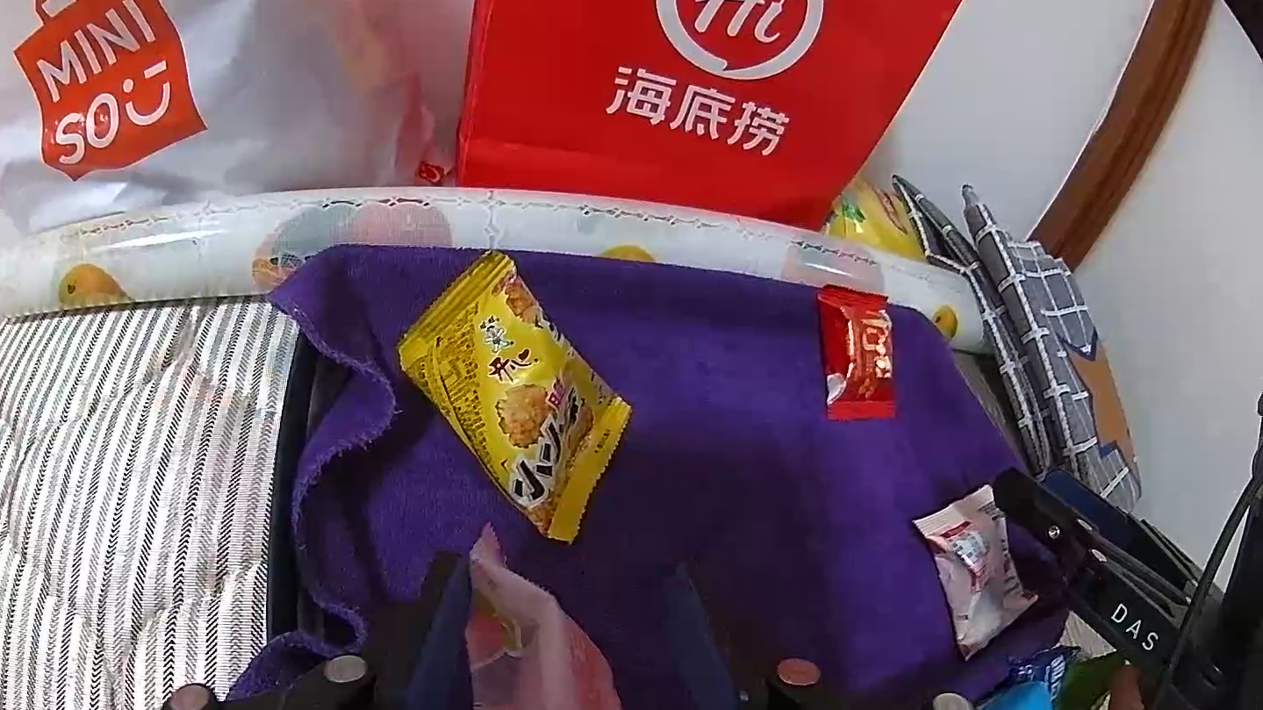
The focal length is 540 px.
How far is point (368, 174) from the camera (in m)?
0.225
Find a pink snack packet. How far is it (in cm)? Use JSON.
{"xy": [509, 662], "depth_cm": 11.6}
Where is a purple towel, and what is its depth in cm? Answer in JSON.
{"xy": [782, 507], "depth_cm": 20.8}
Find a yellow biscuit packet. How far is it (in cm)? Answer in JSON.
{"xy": [543, 424], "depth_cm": 16.2}
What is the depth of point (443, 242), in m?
0.199
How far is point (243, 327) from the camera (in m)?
0.200
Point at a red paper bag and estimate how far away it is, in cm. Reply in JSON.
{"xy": [704, 20], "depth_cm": 18.9}
